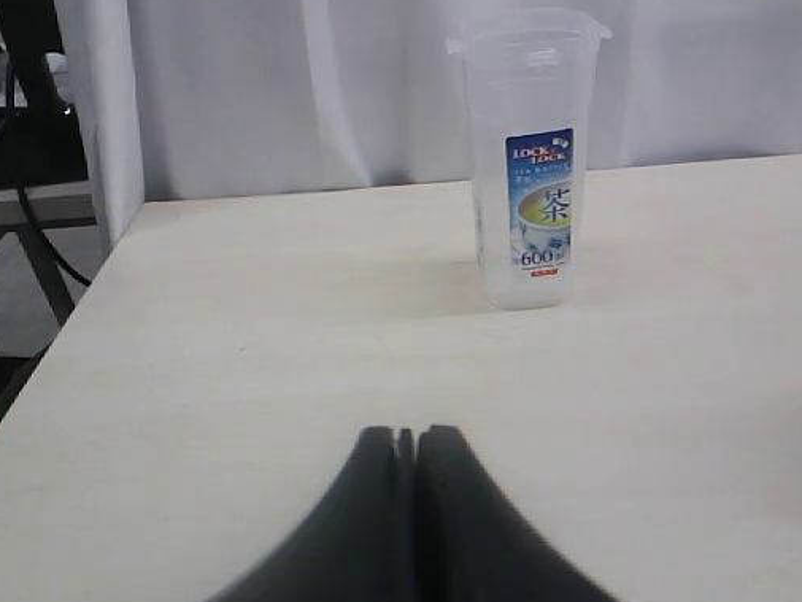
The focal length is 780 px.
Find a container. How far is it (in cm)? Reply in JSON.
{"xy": [528, 59], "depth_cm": 41.5}
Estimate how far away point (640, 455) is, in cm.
38.4
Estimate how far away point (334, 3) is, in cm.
59.1
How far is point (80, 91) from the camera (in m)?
0.612
